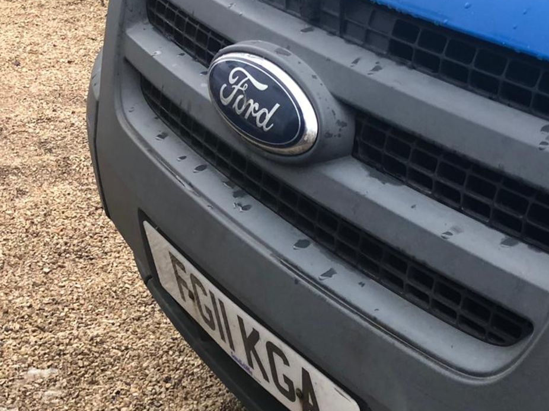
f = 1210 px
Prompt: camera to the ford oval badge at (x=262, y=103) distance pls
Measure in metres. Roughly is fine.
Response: 1.29 metres

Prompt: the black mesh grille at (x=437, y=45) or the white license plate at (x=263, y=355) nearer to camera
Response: The black mesh grille

